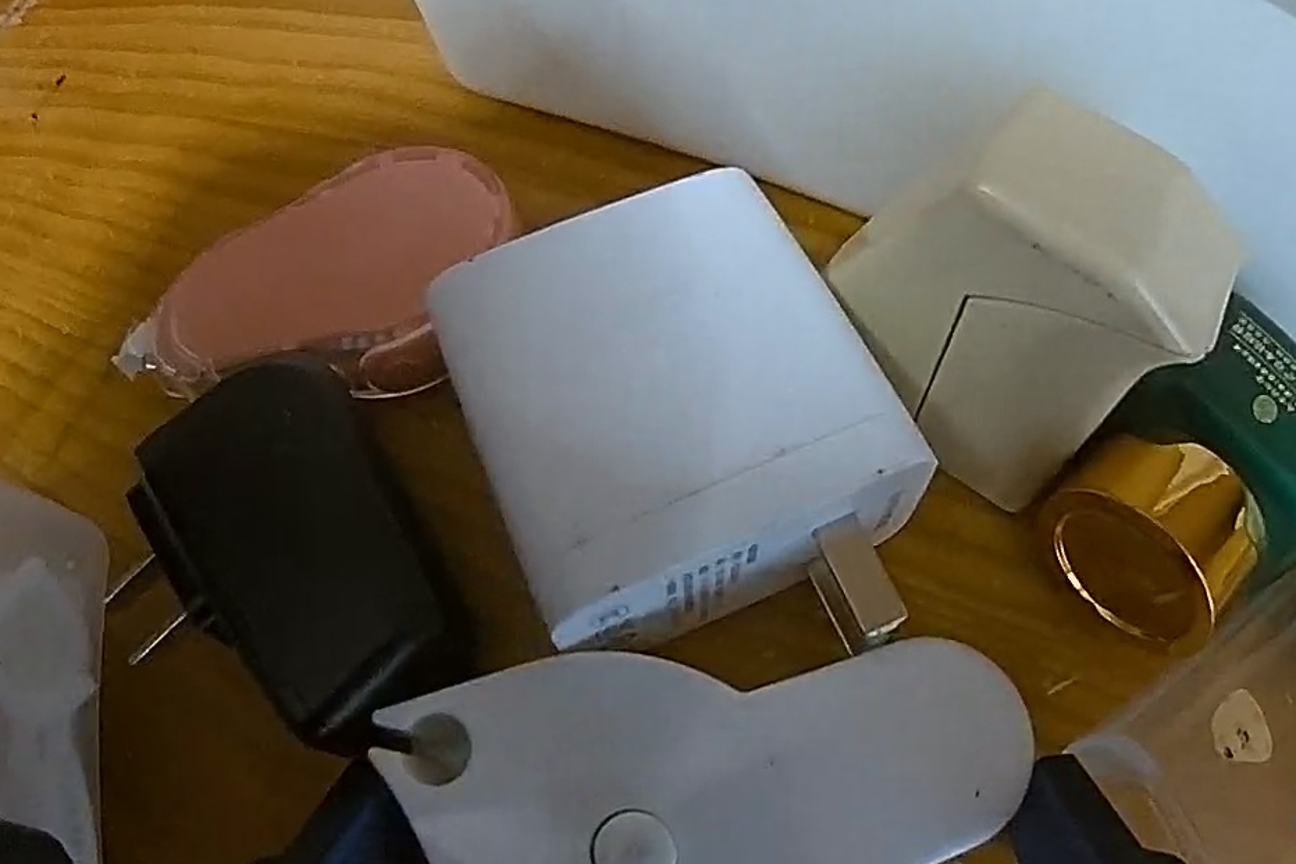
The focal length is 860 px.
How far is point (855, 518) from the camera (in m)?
0.11
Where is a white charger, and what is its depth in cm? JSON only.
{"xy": [666, 402], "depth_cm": 10.4}
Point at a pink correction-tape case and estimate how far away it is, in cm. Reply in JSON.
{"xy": [346, 263], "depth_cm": 13.0}
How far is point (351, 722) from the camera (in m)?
0.10
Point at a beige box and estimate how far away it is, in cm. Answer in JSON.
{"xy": [1056, 291], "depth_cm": 8.9}
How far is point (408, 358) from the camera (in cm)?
12.7
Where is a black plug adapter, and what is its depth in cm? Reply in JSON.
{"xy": [291, 528], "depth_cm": 10.4}
